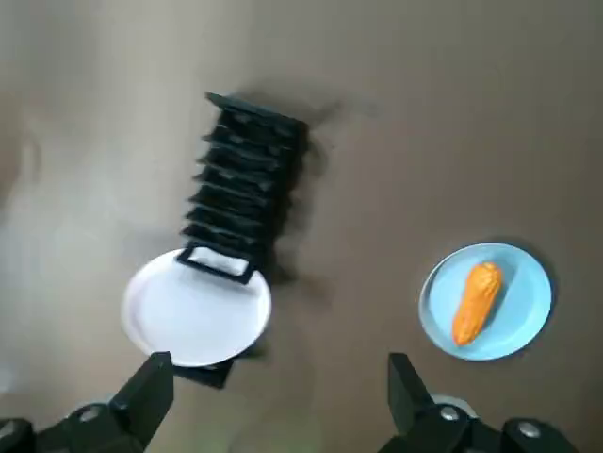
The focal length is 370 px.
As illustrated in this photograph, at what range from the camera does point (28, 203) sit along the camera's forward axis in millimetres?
570

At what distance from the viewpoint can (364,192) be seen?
1.713ft

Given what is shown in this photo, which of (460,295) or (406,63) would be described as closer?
(406,63)

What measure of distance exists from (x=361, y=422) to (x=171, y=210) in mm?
471

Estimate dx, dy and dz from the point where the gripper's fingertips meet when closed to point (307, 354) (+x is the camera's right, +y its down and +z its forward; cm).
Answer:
(1.7, 15.2, 44.1)

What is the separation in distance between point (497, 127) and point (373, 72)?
0.599 feet

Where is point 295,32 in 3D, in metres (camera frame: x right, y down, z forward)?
(-0.010, -0.257, 0.477)

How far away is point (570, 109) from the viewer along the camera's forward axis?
472mm

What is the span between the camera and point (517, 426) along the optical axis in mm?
91

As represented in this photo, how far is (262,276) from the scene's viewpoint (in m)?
0.567

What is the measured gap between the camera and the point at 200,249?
528 millimetres

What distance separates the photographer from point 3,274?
606 millimetres

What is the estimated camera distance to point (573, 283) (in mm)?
530

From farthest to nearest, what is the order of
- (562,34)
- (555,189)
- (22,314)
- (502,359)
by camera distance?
(22,314)
(502,359)
(555,189)
(562,34)

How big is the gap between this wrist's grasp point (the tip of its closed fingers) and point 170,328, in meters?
0.359

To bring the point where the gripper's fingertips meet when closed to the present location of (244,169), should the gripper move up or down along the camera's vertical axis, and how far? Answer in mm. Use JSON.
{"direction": "up", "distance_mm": 134}

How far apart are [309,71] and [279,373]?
1.548 feet

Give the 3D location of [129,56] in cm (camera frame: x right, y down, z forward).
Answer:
(-24.0, -23.8, 50.2)

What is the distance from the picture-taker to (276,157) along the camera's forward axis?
0.492 meters

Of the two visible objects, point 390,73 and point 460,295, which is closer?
point 390,73

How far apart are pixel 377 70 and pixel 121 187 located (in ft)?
1.339

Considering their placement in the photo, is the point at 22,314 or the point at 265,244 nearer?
the point at 265,244

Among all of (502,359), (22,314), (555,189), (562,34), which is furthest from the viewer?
(22,314)

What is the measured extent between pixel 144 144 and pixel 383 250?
15.14 inches

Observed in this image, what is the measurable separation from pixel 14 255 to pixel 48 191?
5.26 inches

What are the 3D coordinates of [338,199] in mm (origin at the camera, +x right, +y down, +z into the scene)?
(52, -41, 528)

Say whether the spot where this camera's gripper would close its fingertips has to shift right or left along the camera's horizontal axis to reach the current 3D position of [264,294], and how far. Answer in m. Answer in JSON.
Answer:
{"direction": "left", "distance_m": 0.046}
